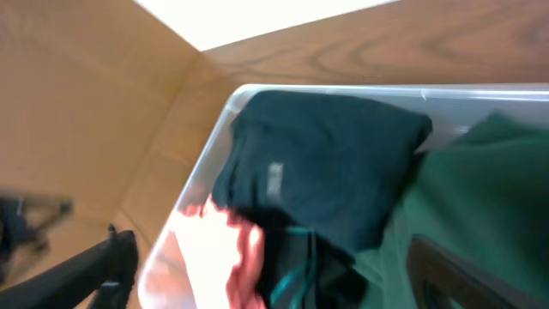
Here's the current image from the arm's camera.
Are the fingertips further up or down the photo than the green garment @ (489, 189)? In the photo, the fingertips appear further down.
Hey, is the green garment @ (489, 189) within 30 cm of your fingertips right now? Yes.
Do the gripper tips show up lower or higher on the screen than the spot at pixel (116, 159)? The gripper tips are lower in the 2D image.
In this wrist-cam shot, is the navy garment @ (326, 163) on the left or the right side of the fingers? Looks like right.
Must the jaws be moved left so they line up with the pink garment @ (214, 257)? Yes.
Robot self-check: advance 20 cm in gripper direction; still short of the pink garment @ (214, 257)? No.
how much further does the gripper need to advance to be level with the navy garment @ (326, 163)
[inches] Roughly 5 in ahead of the tips.
